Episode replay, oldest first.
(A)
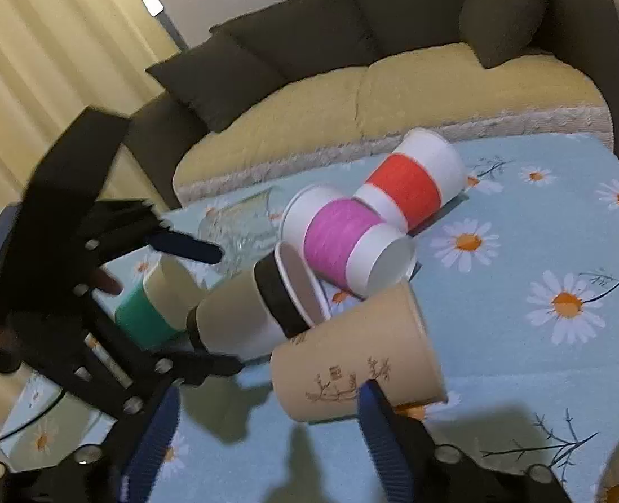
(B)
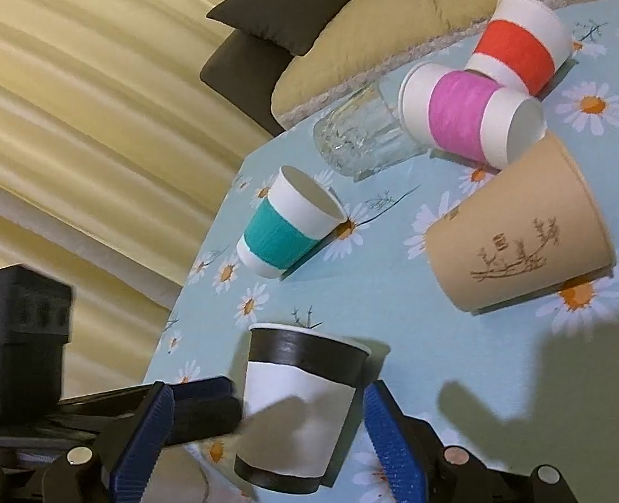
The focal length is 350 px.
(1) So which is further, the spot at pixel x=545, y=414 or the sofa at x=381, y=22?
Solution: The sofa at x=381, y=22 is more distant.
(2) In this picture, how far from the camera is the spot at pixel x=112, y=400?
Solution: Somewhere near 0.178 metres.
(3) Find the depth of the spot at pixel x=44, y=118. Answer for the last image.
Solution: It's 0.737 metres away.
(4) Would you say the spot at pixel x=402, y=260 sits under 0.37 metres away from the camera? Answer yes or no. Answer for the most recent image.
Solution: yes
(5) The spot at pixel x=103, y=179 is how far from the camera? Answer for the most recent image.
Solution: Estimated at 0.878 metres.
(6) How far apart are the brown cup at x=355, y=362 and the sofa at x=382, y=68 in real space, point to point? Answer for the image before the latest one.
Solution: Close to 0.968 metres.
